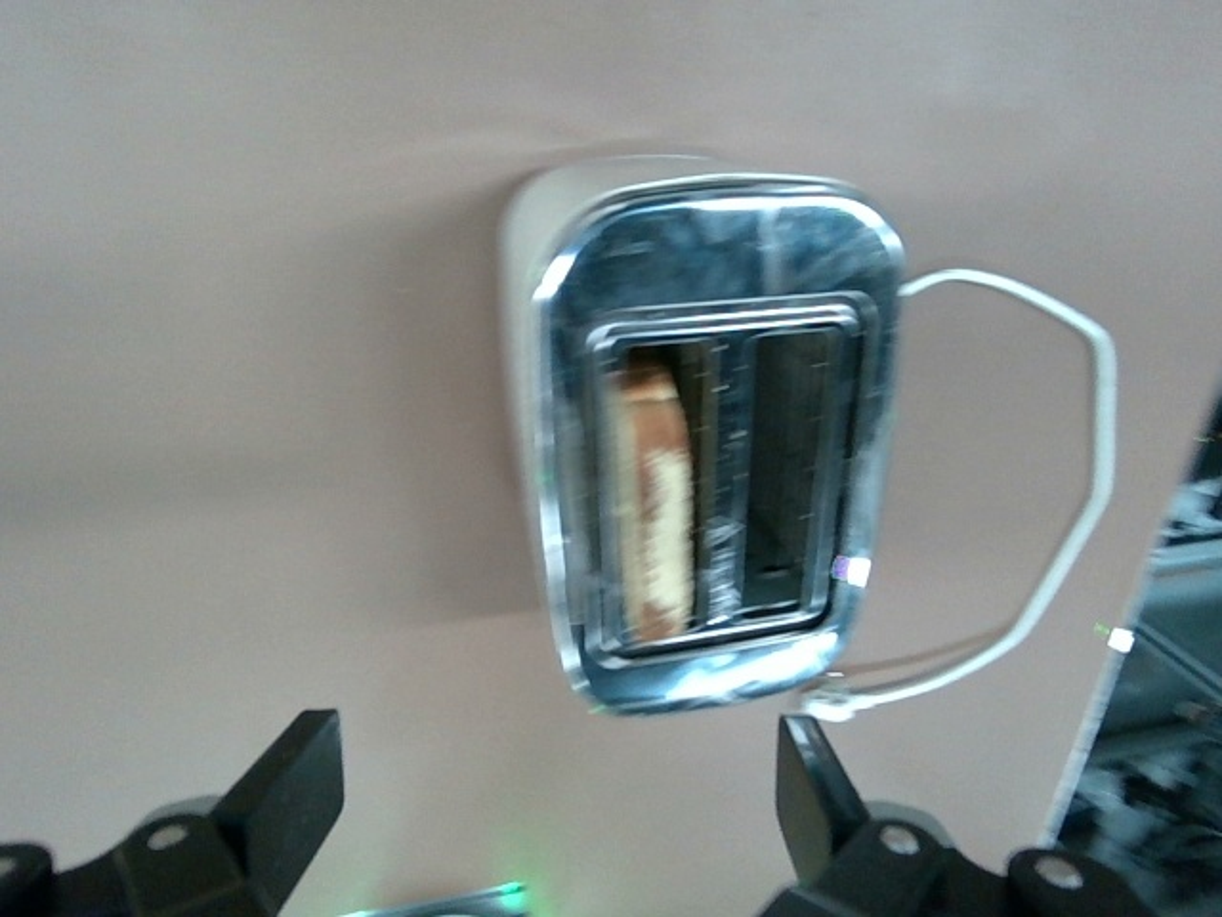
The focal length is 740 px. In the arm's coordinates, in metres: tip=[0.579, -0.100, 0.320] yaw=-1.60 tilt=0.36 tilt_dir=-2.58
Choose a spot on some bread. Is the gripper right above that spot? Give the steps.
Bread: pixel (653, 501)
Spot straight below the gripper: (485, 356)
Error right in the image ≈ 0.048 m
Error up in the image ≈ 0.001 m
Image right, in the arm's axes = (cos(yaw), sin(yaw)) = (cos(-1.60), sin(-1.60)) = (-0.029, -1.000)
Image up, in the arm's axes = (-sin(yaw), cos(yaw)) = (1.000, -0.029)
Move = error right × image right + error up × image up = 0.048 × (-0.029, -1.000) + 0.001 × (1.000, -0.029) = (0.000, -0.048) m
Goal = tip + move = (0.579, -0.100) + (0.000, -0.048) = (0.579, -0.148) m
Length of the move = √(0.000² + (-0.048)²) = 0.048 m
Lined up (within 0.02 m)? 0.048 ≥ 0.02, so no
